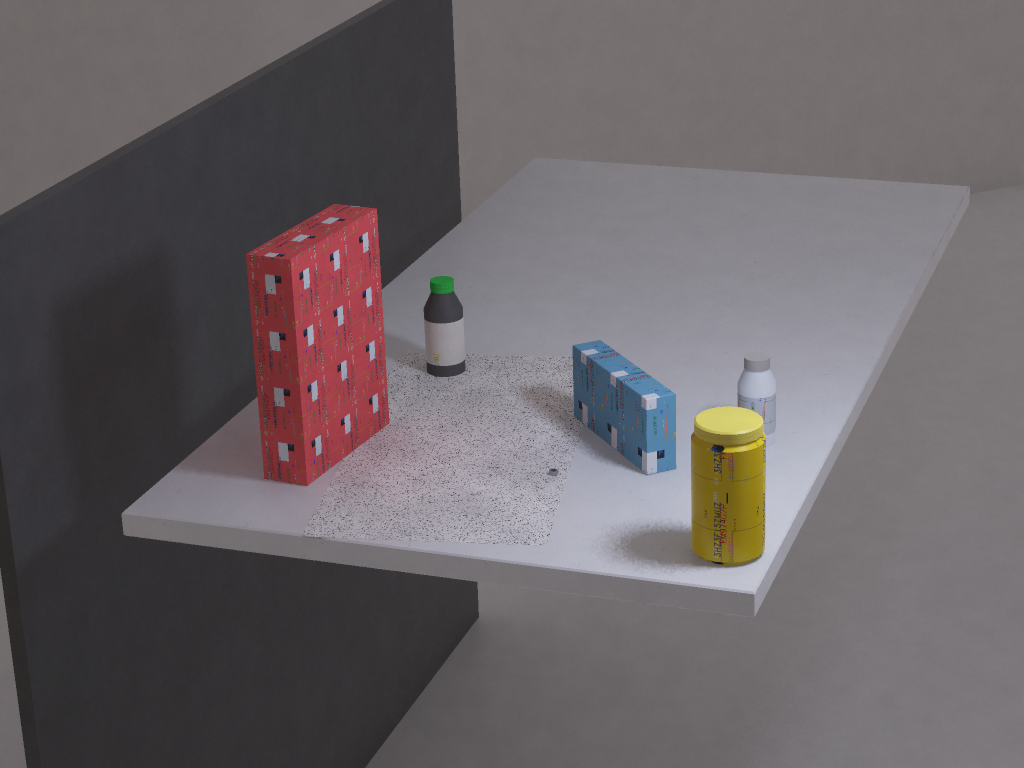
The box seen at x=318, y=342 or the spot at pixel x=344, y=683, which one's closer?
The box seen at x=318, y=342
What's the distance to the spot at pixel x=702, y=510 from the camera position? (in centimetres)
Approx. 228 cm
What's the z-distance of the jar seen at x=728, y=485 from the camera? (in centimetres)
Approx. 226 cm
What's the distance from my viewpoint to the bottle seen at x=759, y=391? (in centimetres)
Approx. 254 cm
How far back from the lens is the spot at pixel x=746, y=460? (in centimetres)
Approx. 225 cm
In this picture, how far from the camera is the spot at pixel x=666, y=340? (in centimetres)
Approx. 290 cm
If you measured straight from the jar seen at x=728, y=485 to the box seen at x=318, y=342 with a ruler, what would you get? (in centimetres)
Approx. 51 cm
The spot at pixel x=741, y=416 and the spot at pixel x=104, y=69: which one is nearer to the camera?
The spot at pixel x=741, y=416
